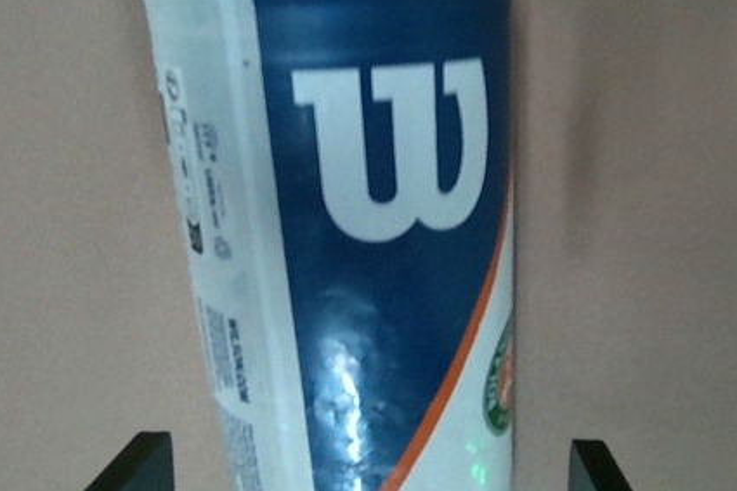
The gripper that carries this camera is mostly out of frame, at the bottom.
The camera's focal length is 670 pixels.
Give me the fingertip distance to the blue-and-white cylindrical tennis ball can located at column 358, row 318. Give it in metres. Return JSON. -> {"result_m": 0.059}
